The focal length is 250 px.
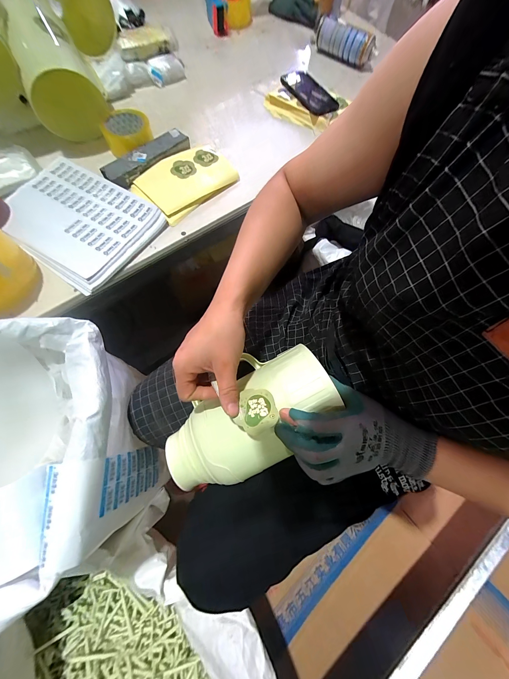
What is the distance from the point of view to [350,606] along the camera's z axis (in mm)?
693

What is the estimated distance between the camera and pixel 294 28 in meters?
0.812

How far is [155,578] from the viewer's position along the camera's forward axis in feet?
1.577

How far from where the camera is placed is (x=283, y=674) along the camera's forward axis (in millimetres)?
613

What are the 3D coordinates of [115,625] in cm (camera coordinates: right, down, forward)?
(-32.5, 66.9, 58.4)

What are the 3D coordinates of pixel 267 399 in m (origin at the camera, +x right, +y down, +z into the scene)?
(0.015, 0.074, 0.307)

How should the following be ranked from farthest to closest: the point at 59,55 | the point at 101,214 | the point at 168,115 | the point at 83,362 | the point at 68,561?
the point at 168,115 > the point at 59,55 > the point at 101,214 > the point at 83,362 > the point at 68,561

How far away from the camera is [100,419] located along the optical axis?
0.342 m

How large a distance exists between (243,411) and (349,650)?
2.736ft

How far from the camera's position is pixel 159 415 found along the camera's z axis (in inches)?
15.72

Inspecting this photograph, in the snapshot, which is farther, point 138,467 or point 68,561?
point 138,467

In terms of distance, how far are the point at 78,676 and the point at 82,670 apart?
1.1cm

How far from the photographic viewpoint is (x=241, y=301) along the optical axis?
29.1cm

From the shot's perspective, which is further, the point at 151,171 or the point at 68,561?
the point at 151,171

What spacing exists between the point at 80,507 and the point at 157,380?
185mm

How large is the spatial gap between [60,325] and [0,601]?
0.326m

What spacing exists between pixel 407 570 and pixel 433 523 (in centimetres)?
15.1

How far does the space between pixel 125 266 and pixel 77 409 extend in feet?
0.873

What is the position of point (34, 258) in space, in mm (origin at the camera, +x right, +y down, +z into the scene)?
(-405, -149, 461)

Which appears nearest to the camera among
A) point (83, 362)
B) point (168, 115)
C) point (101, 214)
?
point (83, 362)

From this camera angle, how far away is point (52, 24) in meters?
0.518

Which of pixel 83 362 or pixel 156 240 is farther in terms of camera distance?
pixel 156 240

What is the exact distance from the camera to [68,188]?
517mm
